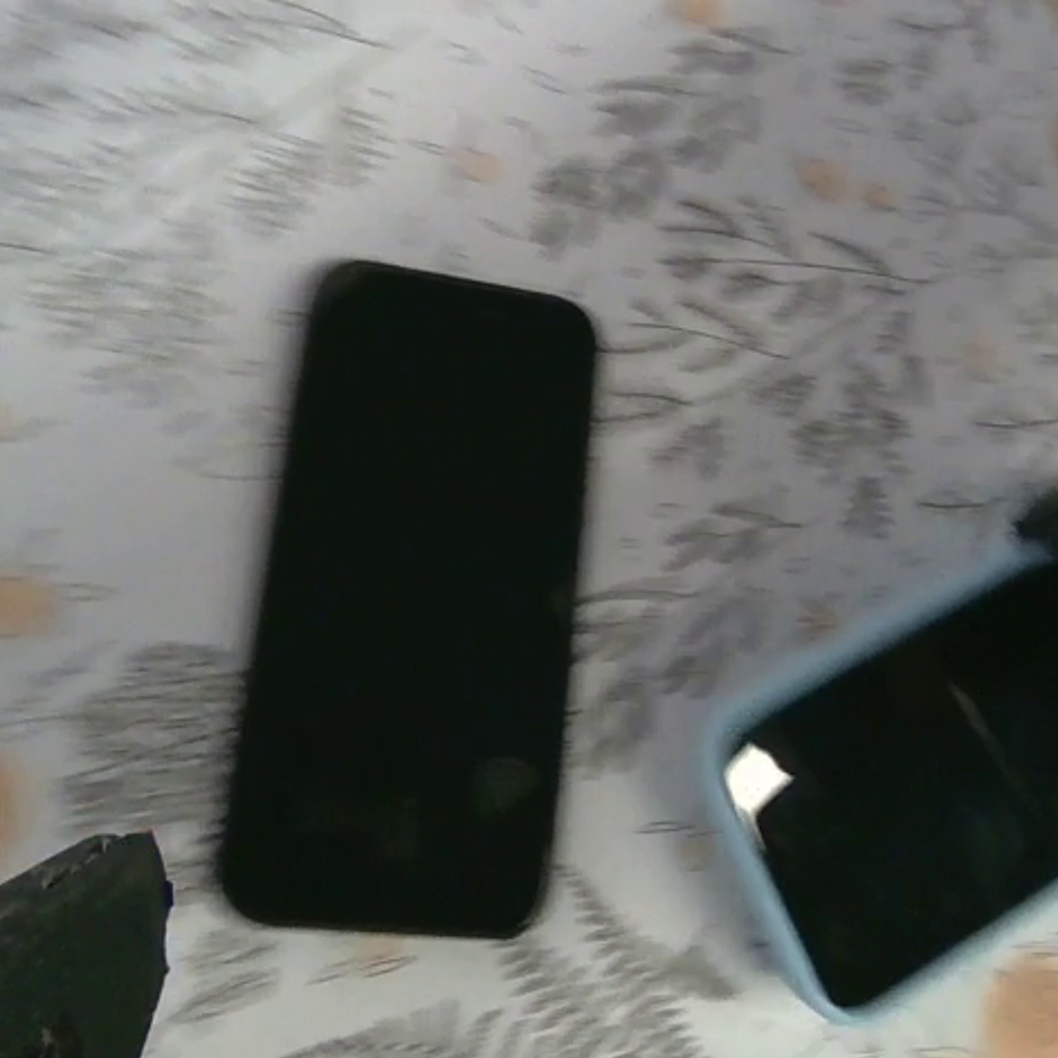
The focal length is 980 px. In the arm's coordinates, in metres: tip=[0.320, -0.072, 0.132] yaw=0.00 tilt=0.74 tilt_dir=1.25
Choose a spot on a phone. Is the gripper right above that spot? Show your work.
Phone: at (389, 830)
Where the gripper would land: (468, 839)
Offset right in the image ≈ -0.017 m
Offset up in the image ≈ 0.002 m
Image right, in the arm's axes = (cos(yaw), sin(yaw)) = (cos(0.00), sin(0.00)) = (1.000, 0.000)
Image up, in the arm's axes = (-sin(yaw), cos(yaw)) = (0.000, 1.000)
Move = offset right × image right + offset up × image up = -0.017 × (1.000, 0.000) + 0.002 × (0.000, 1.000) = (-0.017, 0.002) m
New position = tip + move = (0.320, -0.072) + (-0.017, 0.002) = (0.303, -0.070) m
Length of the move = √((-0.017)² + 0.002²) = 0.017 m
Lined up (within 0.02 m)? 0.017 < 0.02, so yes
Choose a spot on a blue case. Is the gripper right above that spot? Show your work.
Blue case: at (825, 661)
Where the gripper would land: (468, 839)
Offset right in the image ≈ 0.077 m
Offset up in the image ≈ 0.037 m
Image right, in the arm's axes = (cos(yaw), sin(yaw)) = (cos(0.00), sin(0.00)) = (1.000, 0.000)
Image up, in the arm's axes = (-sin(yaw), cos(yaw)) = (0.000, 1.000)
Move = offset right × image right + offset up × image up = 0.077 × (1.000, 0.000) + 0.037 × (0.000, 1.000) = (0.077, 0.037) m
New position = tip + move = (0.320, -0.072) + (0.077, 0.037) = (0.397, -0.035) m
Length of the move = √(0.077² + 0.037²) = 0.085 m
Lined up (within 0.02 m)? 0.085 ≥ 0.02, so no
